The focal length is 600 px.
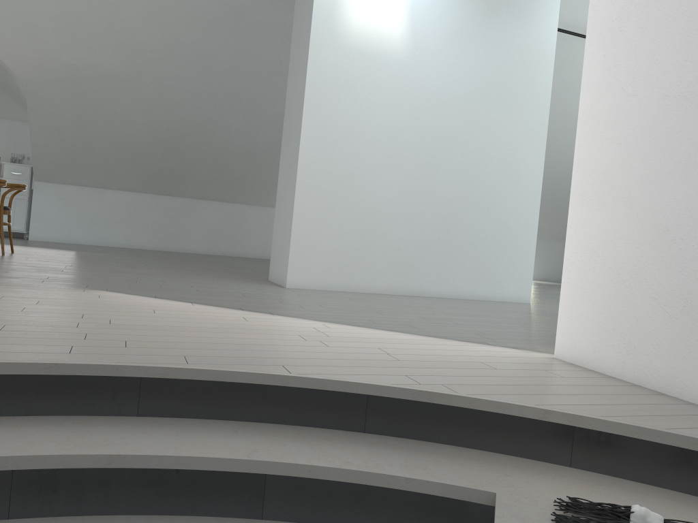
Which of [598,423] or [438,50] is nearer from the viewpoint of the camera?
[598,423]

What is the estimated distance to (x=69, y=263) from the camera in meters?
5.76

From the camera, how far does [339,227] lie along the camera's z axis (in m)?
5.59

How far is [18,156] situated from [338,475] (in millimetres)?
47583

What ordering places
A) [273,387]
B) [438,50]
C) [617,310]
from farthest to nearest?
[438,50] > [617,310] > [273,387]

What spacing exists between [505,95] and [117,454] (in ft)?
17.8

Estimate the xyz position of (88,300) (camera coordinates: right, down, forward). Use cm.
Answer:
(-148, 33, 345)

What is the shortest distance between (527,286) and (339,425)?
4660 mm

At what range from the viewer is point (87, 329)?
2579 millimetres

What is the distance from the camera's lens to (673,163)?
8.11 feet

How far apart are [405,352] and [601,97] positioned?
1.53 meters

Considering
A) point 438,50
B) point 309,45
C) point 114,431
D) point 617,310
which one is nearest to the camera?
point 114,431

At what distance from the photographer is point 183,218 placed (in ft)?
32.9

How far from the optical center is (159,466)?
1728 mm

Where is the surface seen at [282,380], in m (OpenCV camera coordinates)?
(-0.23, 0.48, 2.11)

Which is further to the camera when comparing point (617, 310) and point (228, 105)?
point (228, 105)

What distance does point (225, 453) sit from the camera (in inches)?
70.6

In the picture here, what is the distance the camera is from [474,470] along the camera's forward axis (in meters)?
1.84

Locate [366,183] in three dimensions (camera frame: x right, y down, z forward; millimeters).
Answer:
(163, -562, 5665)

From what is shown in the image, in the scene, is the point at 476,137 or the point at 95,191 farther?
the point at 95,191

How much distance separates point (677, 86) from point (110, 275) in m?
4.29

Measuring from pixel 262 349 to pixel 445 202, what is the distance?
3790 millimetres

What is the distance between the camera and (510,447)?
79.3 inches
